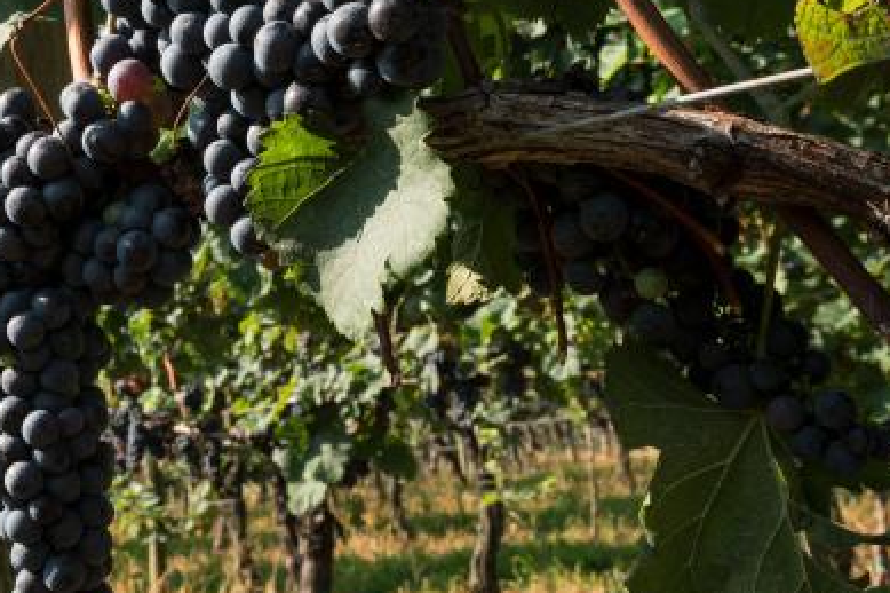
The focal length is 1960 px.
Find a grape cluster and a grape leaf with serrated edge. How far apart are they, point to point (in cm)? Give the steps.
Grape cluster: at (696, 310), depth ~ 82.5 cm
Grape leaf with serrated edge: at (371, 216), depth ~ 74.6 cm
Gap across the image ~ 14.8 cm
Depth gap = 82.5 - 74.6 = 7.9 cm
Distance = sqrt(gap across the image**2 + depth gap**2) = sqrt(14.8**2 + 7.9**2) = 16.8 cm
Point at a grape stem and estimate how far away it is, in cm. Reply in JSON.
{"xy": [550, 259], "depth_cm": 81.8}
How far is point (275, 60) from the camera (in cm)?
72.5
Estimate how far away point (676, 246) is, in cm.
80.7
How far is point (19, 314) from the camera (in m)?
0.82
